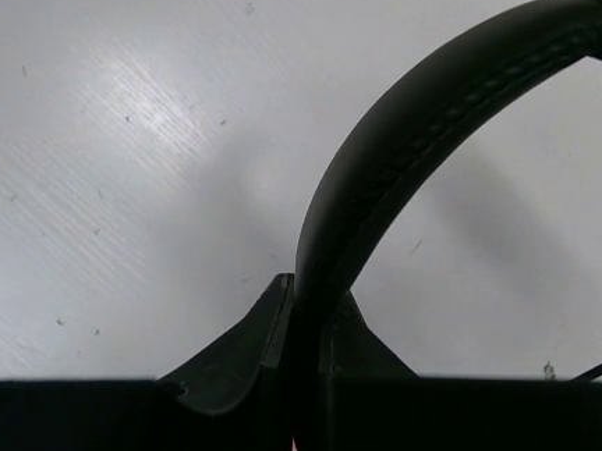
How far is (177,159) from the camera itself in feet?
1.29

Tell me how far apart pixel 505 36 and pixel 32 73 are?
1.160 feet

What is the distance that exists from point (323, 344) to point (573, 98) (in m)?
0.42

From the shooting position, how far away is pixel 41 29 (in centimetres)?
36.9

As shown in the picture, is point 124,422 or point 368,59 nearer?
point 124,422

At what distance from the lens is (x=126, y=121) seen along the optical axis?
384 millimetres

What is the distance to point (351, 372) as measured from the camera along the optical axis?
8.1 cm

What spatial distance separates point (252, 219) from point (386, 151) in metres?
0.31

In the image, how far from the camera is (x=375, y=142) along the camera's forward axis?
0.338 feet

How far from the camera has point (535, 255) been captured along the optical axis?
443mm

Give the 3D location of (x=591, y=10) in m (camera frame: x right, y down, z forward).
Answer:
(0.053, -0.039, 0.096)

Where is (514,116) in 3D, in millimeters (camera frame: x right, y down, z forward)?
(171, -88, 427)

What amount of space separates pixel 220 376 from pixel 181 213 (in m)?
0.33

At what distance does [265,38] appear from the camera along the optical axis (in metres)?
0.39

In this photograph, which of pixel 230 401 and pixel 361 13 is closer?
pixel 230 401

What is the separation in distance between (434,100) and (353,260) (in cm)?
3.4

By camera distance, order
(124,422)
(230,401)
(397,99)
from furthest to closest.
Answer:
(397,99), (230,401), (124,422)

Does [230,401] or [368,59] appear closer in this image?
[230,401]

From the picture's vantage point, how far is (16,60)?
36.9 cm

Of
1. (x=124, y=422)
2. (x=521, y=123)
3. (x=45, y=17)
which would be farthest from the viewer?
(x=521, y=123)

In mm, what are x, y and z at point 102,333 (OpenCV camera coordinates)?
(-141, 77, 397)

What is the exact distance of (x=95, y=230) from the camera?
0.39 metres

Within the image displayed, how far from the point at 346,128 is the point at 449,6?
0.405 ft
